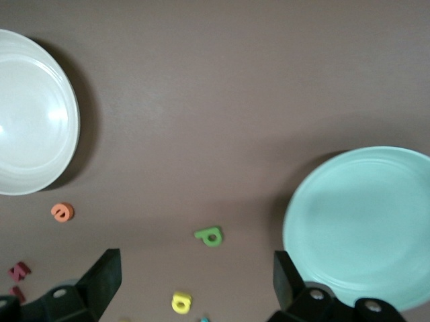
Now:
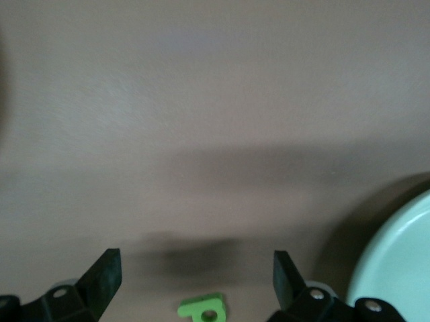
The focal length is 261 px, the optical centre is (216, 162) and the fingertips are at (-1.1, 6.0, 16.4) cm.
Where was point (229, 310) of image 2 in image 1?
[224, 235]
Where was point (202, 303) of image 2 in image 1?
[207, 230]
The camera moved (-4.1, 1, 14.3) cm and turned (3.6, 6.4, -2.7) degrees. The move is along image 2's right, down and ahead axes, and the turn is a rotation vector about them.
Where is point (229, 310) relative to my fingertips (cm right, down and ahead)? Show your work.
In image 1: (224, 235)
Lens distortion: small
With the camera's turn undone = (224, 235) rotated by (-3.6, -6.4, 2.7) degrees = (191, 253)
Parallax in y = 253 - 310 = -57 px
Pixels from centre = 253 - 162 = 91 px
Depth = (focal length * move down - pixels from centre * move ahead) / parallax = (261 * 1 - 91 * 14.3) / (-57) = (261 - 1301.3) / (-57) = -1040.3 / (-57) = 18.3 cm
Right of the camera ≈ 0.9 cm
Down from the camera ≈ 10.6 cm
From the fingertips = (right, down, depth) - fingertips = (0.9, 10.6, 18.3) - (-1.1, 6.0, 16.4) = (2.0, 4.6, 1.9) cm
Between the fingers? no
